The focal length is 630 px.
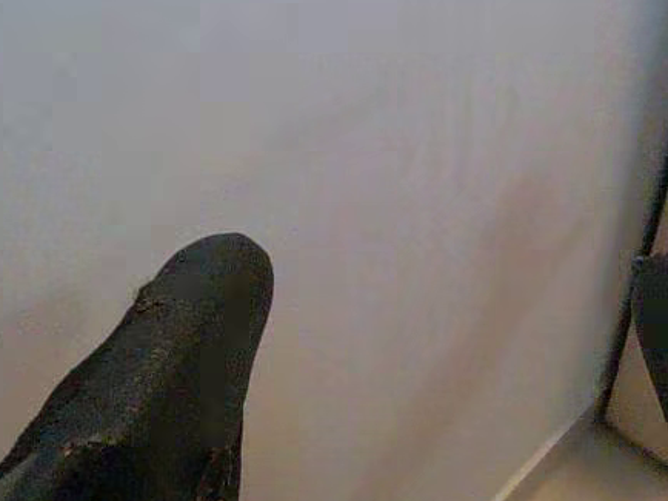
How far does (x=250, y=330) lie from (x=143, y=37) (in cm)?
15.2

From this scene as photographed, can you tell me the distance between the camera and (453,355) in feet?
1.58

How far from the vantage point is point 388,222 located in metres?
0.35

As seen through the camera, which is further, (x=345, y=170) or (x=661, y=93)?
(x=661, y=93)

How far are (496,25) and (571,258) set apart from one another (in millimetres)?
280

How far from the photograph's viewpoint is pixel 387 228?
0.35 m

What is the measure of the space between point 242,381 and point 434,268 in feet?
1.07

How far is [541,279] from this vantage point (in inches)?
20.59

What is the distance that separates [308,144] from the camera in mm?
283

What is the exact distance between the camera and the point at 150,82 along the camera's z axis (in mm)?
222

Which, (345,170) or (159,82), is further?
(345,170)

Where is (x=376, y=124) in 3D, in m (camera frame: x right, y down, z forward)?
(0.021, -0.062, 0.306)

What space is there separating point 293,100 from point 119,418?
0.716ft

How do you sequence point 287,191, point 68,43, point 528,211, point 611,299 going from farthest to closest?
point 611,299, point 528,211, point 287,191, point 68,43

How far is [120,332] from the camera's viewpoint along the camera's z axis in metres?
0.07

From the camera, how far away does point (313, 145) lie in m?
0.29

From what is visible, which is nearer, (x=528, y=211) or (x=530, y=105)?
(x=530, y=105)

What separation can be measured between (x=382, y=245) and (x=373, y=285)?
0.092 ft

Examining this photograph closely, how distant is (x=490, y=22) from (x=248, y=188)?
159 millimetres

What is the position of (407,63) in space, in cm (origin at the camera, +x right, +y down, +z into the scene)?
(3.5, -9.0, 29.9)

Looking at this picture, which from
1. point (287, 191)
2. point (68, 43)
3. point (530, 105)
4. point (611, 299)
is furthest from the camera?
point (611, 299)

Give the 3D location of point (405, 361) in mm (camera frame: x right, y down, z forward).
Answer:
(51, 79, 443)

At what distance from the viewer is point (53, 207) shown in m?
0.22
